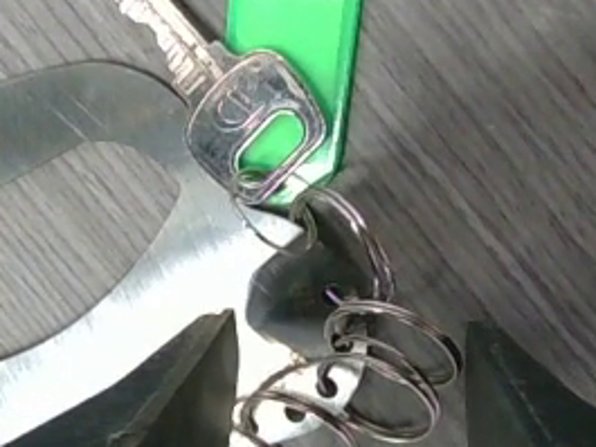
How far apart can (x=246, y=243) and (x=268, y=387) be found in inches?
1.10

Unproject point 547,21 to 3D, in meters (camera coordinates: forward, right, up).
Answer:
(0.132, 0.038, 0.031)

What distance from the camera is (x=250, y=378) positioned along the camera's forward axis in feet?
0.540

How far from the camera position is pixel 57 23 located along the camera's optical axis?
0.161 meters

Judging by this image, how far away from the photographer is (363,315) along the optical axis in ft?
0.502

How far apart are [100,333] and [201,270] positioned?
0.028m

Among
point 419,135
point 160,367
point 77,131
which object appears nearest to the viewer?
point 160,367

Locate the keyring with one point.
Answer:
[46, 158]

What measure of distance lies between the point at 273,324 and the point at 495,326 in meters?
0.041

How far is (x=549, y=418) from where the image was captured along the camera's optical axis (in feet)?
0.316

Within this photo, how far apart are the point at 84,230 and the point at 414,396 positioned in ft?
0.228

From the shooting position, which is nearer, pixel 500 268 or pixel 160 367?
pixel 160 367

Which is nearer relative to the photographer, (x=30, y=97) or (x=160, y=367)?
(x=160, y=367)

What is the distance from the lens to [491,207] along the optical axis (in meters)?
0.143

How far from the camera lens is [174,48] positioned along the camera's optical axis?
15.1cm

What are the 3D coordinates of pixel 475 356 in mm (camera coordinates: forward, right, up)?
(126, 26, -19)

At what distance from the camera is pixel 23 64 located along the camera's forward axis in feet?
0.543

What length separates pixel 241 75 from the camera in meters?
0.148
